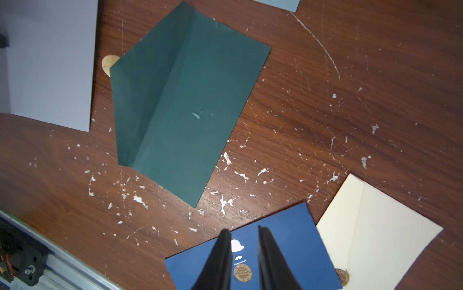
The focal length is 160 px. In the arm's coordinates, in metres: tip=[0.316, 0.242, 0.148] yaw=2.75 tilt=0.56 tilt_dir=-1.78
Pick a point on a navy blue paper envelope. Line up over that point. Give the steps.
Navy blue paper envelope: at (300, 250)
Going straight down, the gripper lands at: (247, 193)
Gap right in the picture ≈ 0.069 m
Gap up in the picture ≈ -0.065 m
Picture right, in the arm's axes = (cos(yaw), sin(yaw)) = (cos(2.75), sin(2.75)) = (-0.924, 0.382)
Picture up, in the arm's axes = (-sin(yaw), cos(yaw)) = (-0.382, -0.924)
Move = gap right × picture right + gap up × picture up = 0.069 × (-0.924, 0.382) + (-0.065) × (-0.382, -0.924) = (-0.039, 0.086) m
Goal = tip + move = (0.316, 0.242) + (-0.039, 0.086) = (0.277, 0.328) m
Distance to move = √((-0.039)² + 0.086²) = 0.094 m
Already lined up (within 0.02 m)? 0.094 ≥ 0.02, so no
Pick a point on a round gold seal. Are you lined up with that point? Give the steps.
Round gold seal: at (242, 273)
Going straight down, the gripper lands at: (247, 193)
Gap right in the picture ≈ -0.006 m
Gap up in the picture ≈ -0.100 m
Picture right, in the arm's axes = (cos(yaw), sin(yaw)) = (cos(2.75), sin(2.75)) = (-0.924, 0.382)
Picture up, in the arm's axes = (-sin(yaw), cos(yaw)) = (-0.382, -0.924)
Move = gap right × picture right + gap up × picture up = -0.006 × (-0.924, 0.382) + (-0.100) × (-0.382, -0.924) = (0.044, 0.090) m
Goal = tip + move = (0.316, 0.242) + (0.044, 0.090) = (0.360, 0.332) m
Distance to move = √(0.044² + 0.090²) = 0.100 m
Lined up (within 0.02 m)? 0.100 ≥ 0.02, so no
